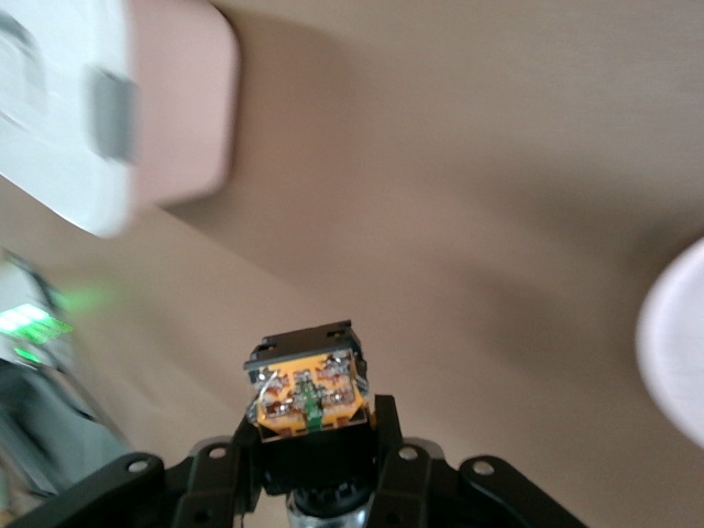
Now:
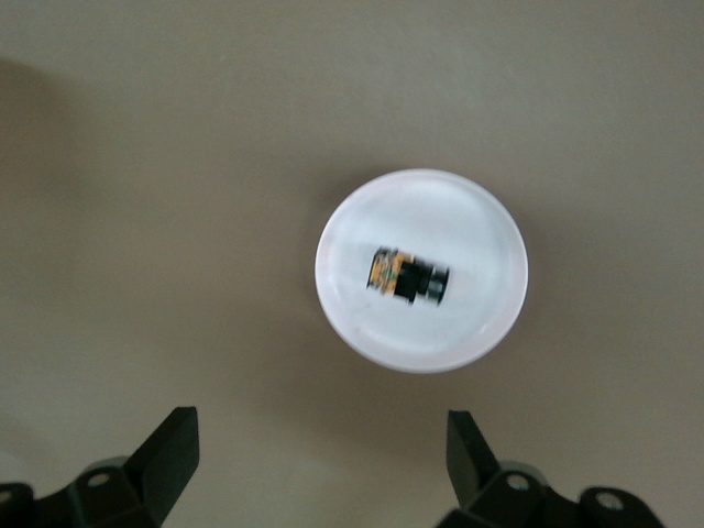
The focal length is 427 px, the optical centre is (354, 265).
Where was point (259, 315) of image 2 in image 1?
[535, 342]
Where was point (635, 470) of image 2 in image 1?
out of view
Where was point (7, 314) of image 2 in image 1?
[253, 279]
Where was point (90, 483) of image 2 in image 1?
on the gripper
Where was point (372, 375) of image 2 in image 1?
[687, 459]
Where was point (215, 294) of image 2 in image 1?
[482, 306]
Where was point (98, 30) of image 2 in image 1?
out of view
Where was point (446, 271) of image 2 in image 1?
out of view
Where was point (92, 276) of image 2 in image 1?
[344, 259]
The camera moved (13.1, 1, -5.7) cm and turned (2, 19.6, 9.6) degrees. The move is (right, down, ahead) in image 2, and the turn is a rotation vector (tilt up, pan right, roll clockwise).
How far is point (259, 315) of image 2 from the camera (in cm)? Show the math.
Match in image 1: (535, 342)
Lens distortion: small
With the camera's turn undone = (535, 342) rotated by (-2, -19.6, -9.6) degrees = (391, 333)
Parallax in x = 391 - 259 = 132 px
Pixels from centre = 391 - 354 = 37 px
Depth = (focal length × move right - pixels from centre × move ahead) / parallax = (427 × 13.1 - 37 × (-5.7)) / 132 = (5593.7 - (-210.9)) / 132 = 5804.6 / 132 = 44.0 cm
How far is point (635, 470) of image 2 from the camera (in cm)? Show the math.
Match in image 1: out of view, so can't triangulate
Depth ≈ 40.4 cm
